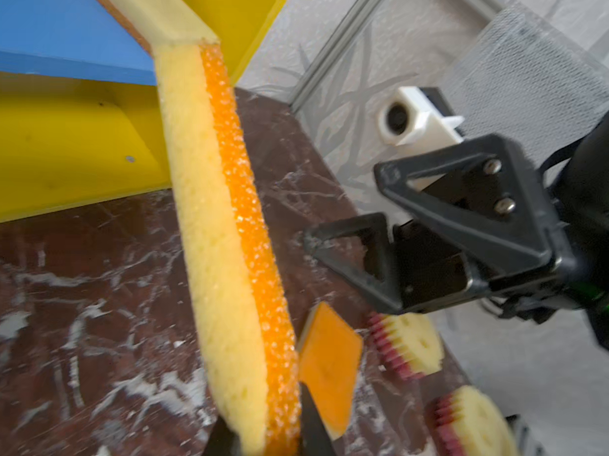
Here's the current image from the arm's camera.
[request] depth from camera for the orange-faced sponge seen at (223, 235)
Report lengths in mm. No need to be exact.
[reply] 78 mm
[request] The spot at (434, 295) is how far from the camera? Report lengths in mm. No need to be exact.
[reply] 210 mm
[request] From the camera's viewpoint, is the spot at (521, 354) closer in than the spot at (33, 121)? Write 1 for yes and 0 for no.
[reply] 0
[request] What's the 3D distance the spot at (33, 121) to the orange-faced sponge seen at (223, 235)? Report lengths in mm. No need to be exact.
[reply] 328 mm
[request] Find out if the spot at (237, 399) is farther than 50 mm from the camera
Write 1 for yes and 0 for no.
[reply] 1
[request] i need the depth for the spot at (49, 358)
Report lengths in mm. No need to be exact.
[reply] 212 mm
[request] Looking at this photo, what's the depth of the spot at (17, 247)? Report lengths in mm. No need to be exact.
[reply] 233 mm
